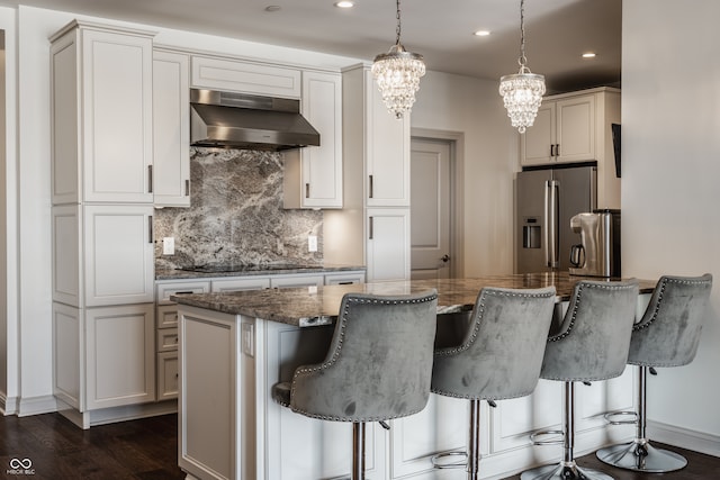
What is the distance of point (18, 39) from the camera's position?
457 cm

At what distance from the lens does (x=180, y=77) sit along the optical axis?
16.4ft

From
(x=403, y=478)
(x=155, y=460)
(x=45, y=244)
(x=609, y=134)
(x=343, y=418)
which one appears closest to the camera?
(x=343, y=418)

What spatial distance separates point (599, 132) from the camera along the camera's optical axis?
21.4ft

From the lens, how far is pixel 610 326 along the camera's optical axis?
3162 millimetres

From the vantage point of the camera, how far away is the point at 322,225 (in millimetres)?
5965

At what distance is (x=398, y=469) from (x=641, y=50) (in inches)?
106

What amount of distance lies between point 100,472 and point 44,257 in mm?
1640

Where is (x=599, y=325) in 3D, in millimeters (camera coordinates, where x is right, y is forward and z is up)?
(1006, 3139, -360)

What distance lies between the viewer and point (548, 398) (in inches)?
145

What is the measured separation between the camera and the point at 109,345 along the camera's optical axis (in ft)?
14.7

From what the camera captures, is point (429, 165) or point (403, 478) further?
point (429, 165)

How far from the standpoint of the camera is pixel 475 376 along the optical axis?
2783 mm

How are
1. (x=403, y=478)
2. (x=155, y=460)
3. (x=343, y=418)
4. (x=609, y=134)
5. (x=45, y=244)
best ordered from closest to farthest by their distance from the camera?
(x=343, y=418) < (x=403, y=478) < (x=155, y=460) < (x=45, y=244) < (x=609, y=134)

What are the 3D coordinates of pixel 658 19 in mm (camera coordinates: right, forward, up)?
(1649, 4117, 1218)

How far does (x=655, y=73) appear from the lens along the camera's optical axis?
13.6 feet

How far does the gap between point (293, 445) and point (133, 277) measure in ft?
6.79

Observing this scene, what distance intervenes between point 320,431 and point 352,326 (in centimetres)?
69

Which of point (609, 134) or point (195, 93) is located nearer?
point (195, 93)

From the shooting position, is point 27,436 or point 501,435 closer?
point 501,435

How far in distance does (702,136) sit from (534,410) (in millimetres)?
1700

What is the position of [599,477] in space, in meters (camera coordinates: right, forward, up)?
(1.10, 3.42, -1.09)

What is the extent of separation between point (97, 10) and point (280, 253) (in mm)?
2145
